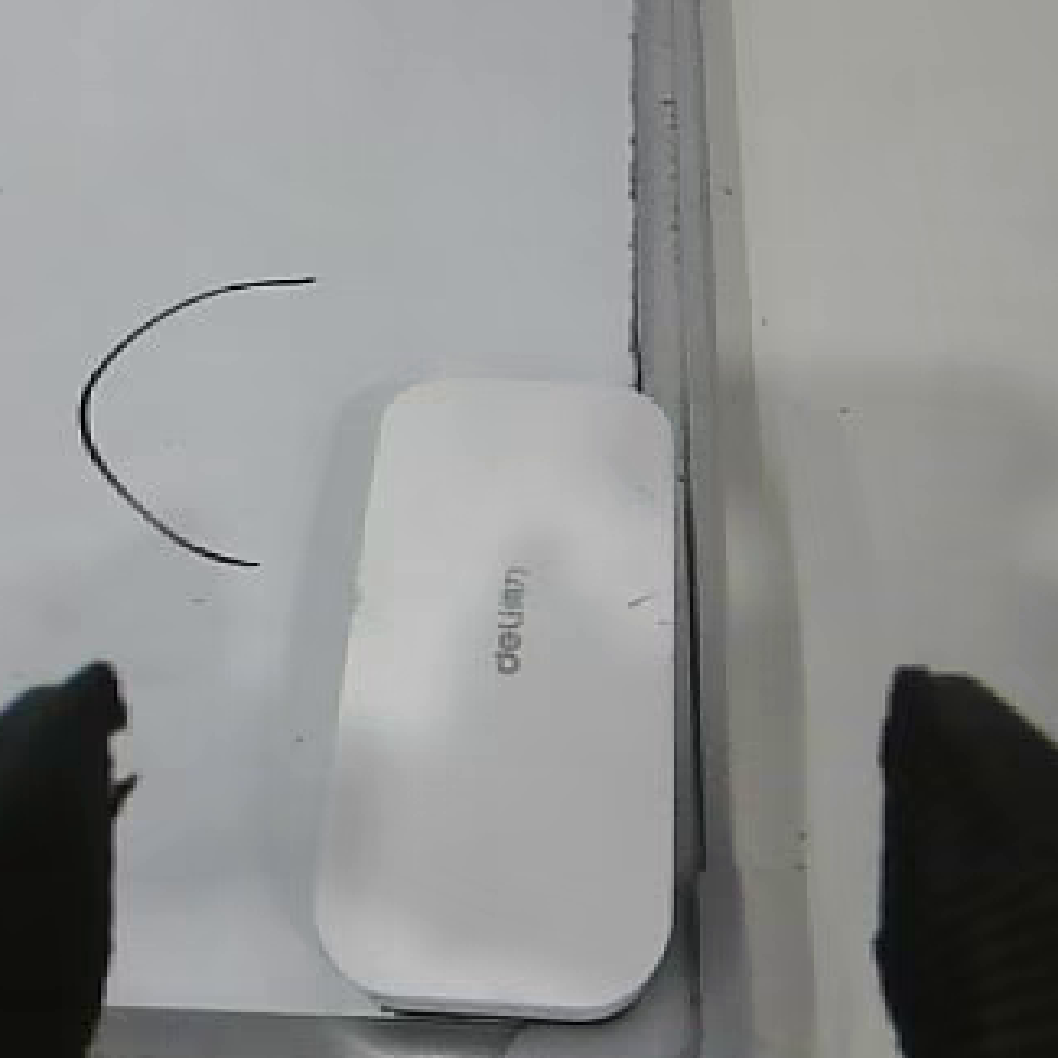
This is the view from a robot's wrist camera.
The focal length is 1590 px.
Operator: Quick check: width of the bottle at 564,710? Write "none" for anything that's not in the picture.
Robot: none
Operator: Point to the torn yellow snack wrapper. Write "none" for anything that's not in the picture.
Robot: none
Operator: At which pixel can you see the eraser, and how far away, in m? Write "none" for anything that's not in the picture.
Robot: 499,691, 0.288m
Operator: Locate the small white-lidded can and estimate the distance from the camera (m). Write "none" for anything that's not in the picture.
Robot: none
